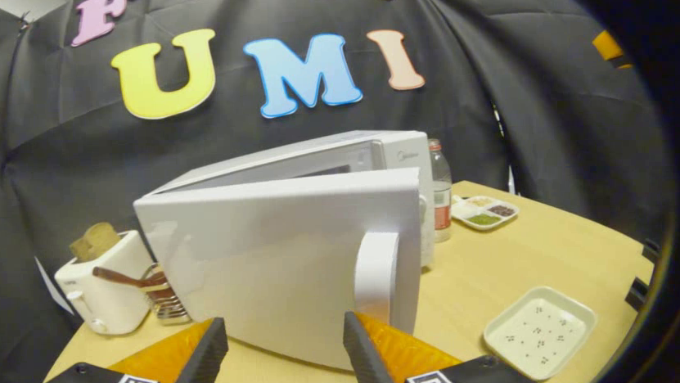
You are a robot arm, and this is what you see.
### what is distance of the point at (321, 77) to the camera
It's roughly 32.6 inches from the lens.

### Range to the point at (292, 270)?
About 7.9 inches from the camera.

### Please estimate how far the point at (491, 161) lies from the point at (377, 32).
I get 32.3 inches.

### Please tell me the depth of the point at (491, 161) as seen from the camera.
Around 43.5 inches.

### Tell me which of the point at (377, 32) and the point at (153, 35) is more distant from the lens.
It would be the point at (377, 32).

### Roughly how far is the point at (365, 50) from the point at (321, 77) in the actual scene?
The distance is about 10.0 inches.

### What is the distance between the point at (329, 106) and the point at (292, 270), measured point to point?
Close to 29.6 inches.

### Give me the depth of the point at (329, 106).
The depth is 33.1 inches.

